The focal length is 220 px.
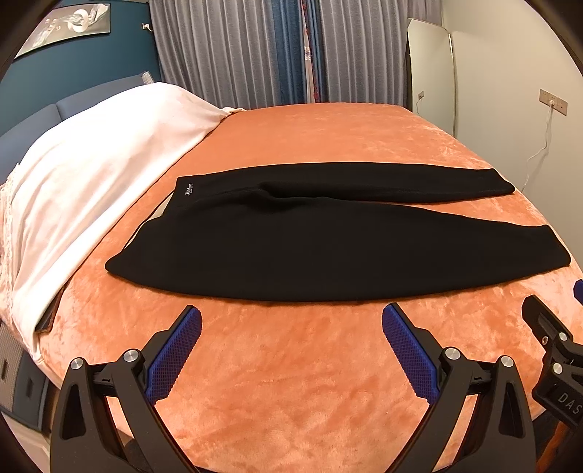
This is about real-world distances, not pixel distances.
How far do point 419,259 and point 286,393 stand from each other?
0.238 m

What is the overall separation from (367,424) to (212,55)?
8.145 feet

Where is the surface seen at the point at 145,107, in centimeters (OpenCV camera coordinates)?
(-59.6, -55.0, 65.3)

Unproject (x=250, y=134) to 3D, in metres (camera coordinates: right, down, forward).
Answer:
(-0.185, -0.469, 0.888)

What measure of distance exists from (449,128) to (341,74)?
1171 millimetres

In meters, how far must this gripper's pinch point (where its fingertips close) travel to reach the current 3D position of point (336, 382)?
0.120

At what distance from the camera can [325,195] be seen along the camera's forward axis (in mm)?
405

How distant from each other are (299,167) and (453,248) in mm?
364

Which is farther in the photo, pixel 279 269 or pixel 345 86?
pixel 345 86

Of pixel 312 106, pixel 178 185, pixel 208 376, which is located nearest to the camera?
pixel 208 376

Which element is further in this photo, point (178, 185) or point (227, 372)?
point (178, 185)

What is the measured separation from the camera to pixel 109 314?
0.860 feet

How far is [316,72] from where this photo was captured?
61.49 inches

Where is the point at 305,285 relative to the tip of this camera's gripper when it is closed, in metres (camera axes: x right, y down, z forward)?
(0.015, 0.015, 0.142)

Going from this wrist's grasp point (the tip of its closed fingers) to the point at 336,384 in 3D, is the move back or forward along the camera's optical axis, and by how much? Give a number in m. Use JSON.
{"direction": "forward", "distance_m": 0.054}

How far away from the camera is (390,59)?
4.453 ft

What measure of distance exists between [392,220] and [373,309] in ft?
0.545

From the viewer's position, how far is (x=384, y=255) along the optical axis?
293 mm

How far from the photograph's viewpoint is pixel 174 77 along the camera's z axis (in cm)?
160.7

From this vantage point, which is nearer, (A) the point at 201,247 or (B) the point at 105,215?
(A) the point at 201,247

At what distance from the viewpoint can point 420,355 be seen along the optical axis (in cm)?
7.0

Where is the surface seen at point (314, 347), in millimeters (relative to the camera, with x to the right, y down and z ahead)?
(22, 107, 218)

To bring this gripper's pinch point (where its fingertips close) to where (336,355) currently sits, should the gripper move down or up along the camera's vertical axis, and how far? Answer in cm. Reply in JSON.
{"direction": "down", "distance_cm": 7.8}

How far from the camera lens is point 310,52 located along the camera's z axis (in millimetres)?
1444

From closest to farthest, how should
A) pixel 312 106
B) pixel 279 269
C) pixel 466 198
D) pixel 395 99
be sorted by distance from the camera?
pixel 279 269 < pixel 466 198 < pixel 312 106 < pixel 395 99

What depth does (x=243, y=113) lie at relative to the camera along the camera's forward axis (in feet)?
4.501

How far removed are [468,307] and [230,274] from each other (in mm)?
320
